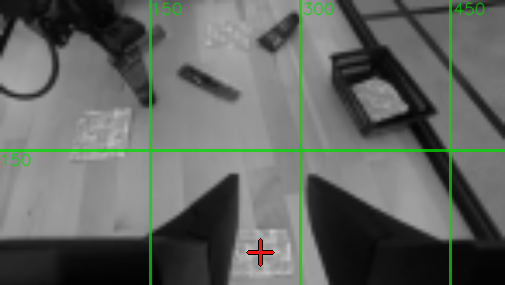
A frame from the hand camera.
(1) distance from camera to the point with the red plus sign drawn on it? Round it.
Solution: 33 centimeters
